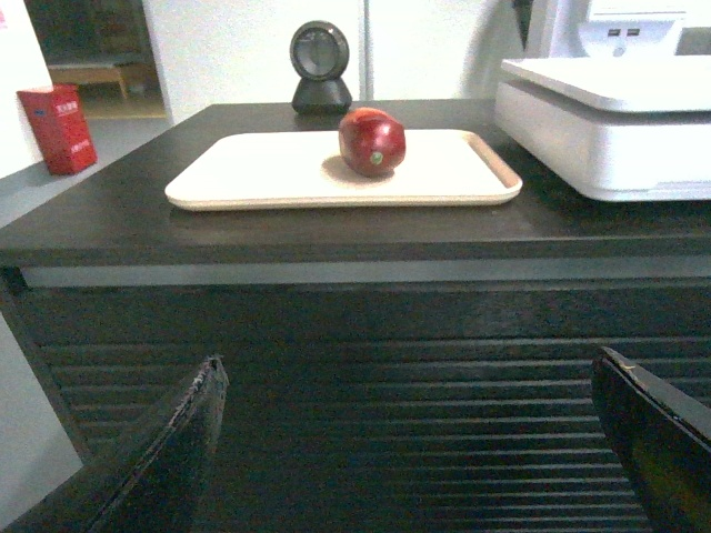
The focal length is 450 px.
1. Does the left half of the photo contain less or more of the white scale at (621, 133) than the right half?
less
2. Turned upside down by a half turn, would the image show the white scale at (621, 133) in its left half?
yes
